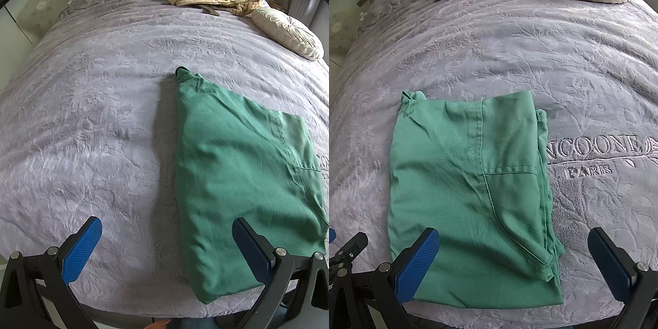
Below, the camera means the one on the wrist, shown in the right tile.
Looking through the camera, the folded green garment at <472, 201> is about 210 mm away.
Looking through the camera, the bed at <618, 69> is about 227 mm away.
Looking through the camera, point <554, 62> is about 262 mm away.
Looking through the camera, point <396, 63> is about 405 mm away.
Looking through the camera, point <397, 261> is about 72 mm away.
